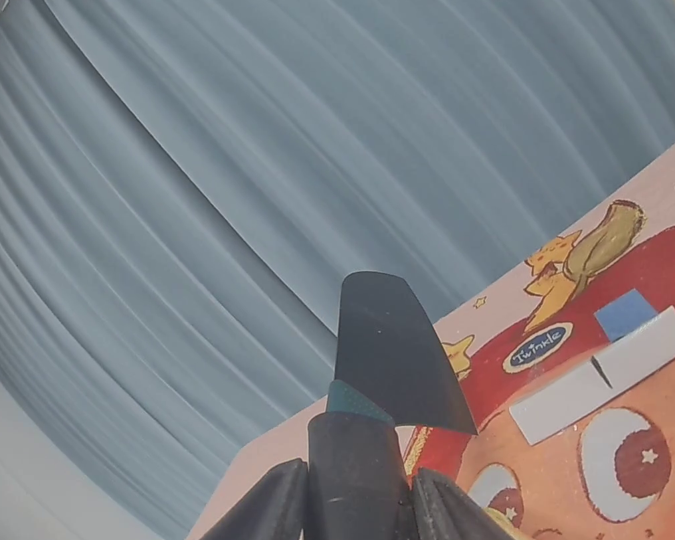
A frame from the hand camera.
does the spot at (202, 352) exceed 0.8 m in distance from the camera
yes
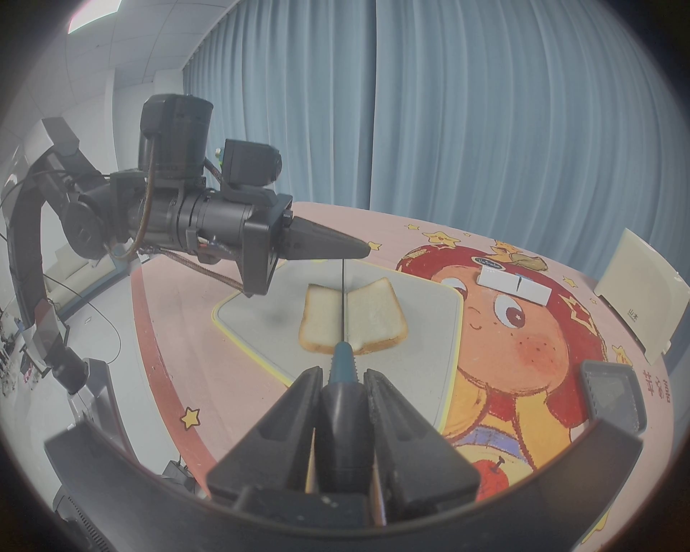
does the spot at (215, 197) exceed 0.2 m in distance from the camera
no
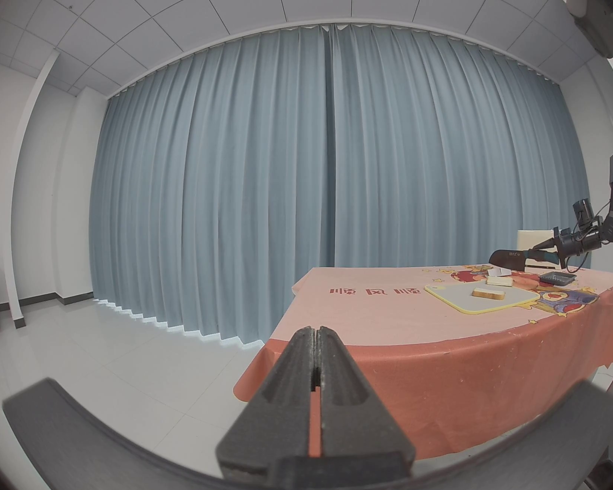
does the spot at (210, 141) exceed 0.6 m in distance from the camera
yes
